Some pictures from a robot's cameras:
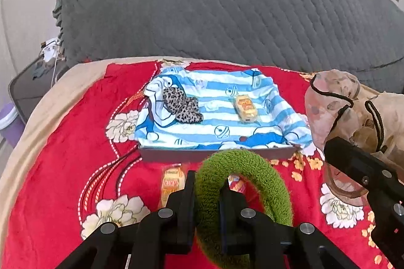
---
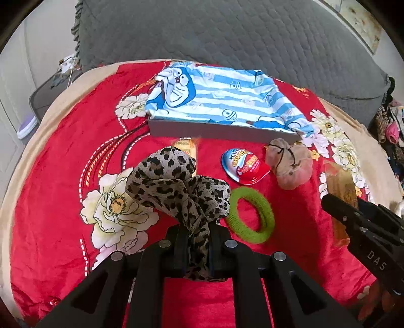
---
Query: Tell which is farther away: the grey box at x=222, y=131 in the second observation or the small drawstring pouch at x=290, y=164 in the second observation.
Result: The grey box lies farther out.
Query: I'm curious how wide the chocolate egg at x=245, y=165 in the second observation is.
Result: About 68 mm, judging by the image.
